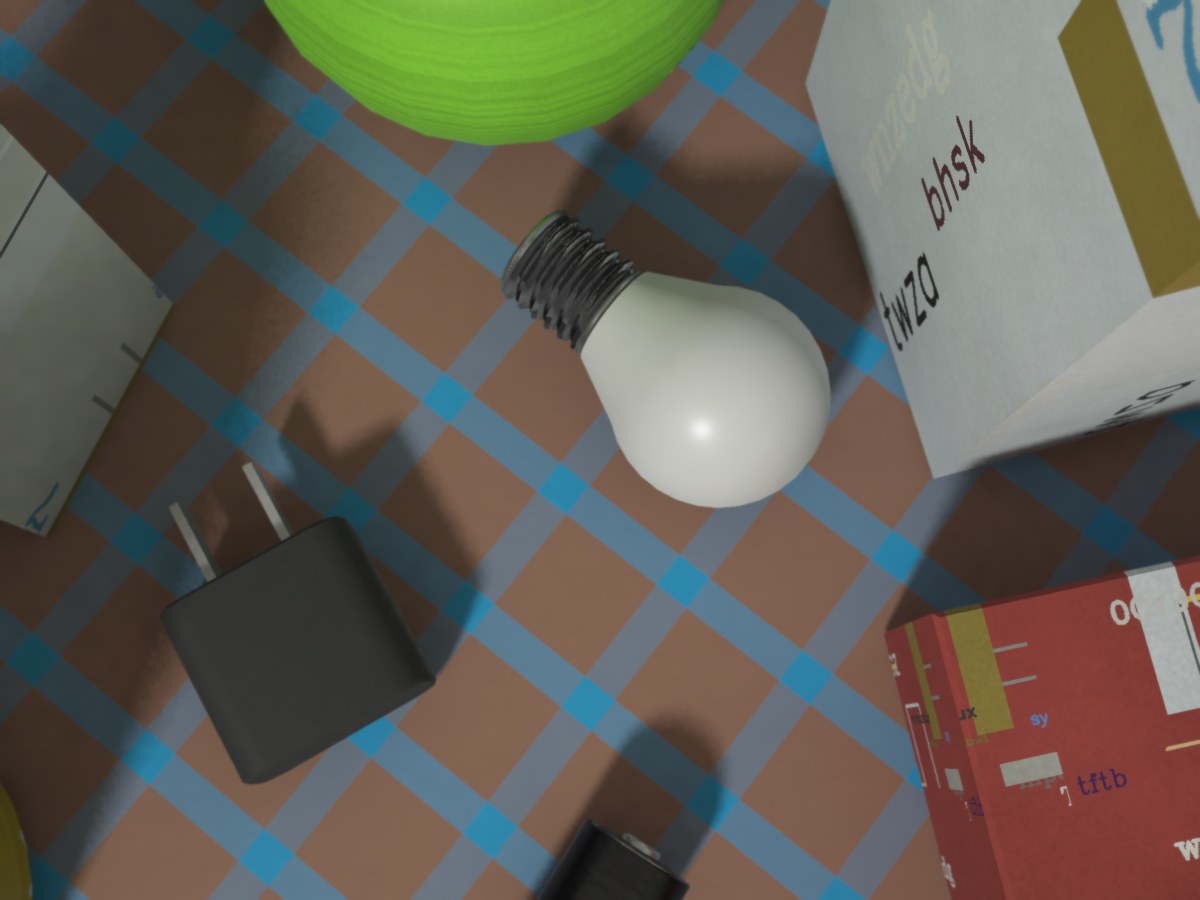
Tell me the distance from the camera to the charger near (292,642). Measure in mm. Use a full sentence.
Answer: Looking through the camera, the charger near (292,642) is about 210 mm away.
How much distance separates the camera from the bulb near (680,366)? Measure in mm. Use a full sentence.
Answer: The distance from the camera to the bulb near (680,366) is 204 mm.
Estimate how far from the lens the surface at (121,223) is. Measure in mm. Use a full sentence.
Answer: From the lens, the surface at (121,223) is about 243 mm away.
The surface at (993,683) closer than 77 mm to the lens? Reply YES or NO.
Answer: NO
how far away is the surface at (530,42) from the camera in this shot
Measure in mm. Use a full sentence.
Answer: From the lens, the surface at (530,42) is about 193 mm away.
